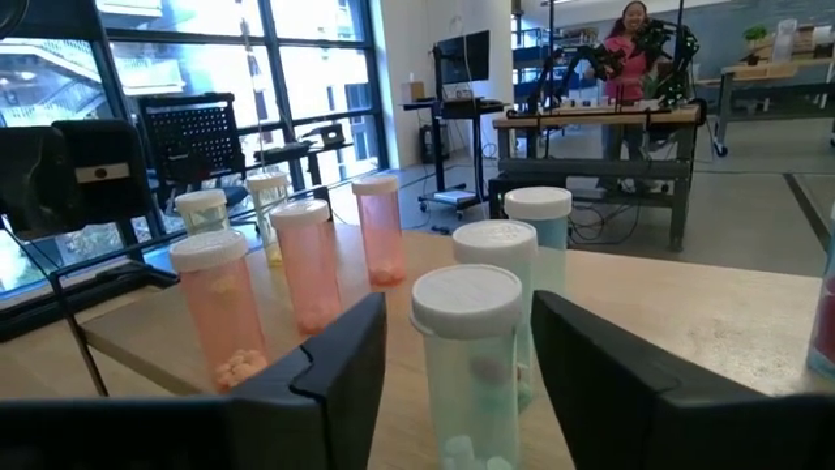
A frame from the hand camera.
(1) If a depth map placed the pink white-capped medicine bottle at (300, 217) at the distance where the white cap at (467, 294) really is, would the mapped distance for the pink white-capped medicine bottle at (300, 217) be too high or too low?
Solution: too low
(2) Reading the camera's view from left to right, is the gripper reached after the pink white-capped medicine bottle at (300, 217)?
Solution: yes
(3) An instruction says 'move ___ from the pink white-capped medicine bottle at (300, 217) to reach the white cap at (467, 294)' in the camera's view. Which word would make it wrong, left or right?
Solution: left
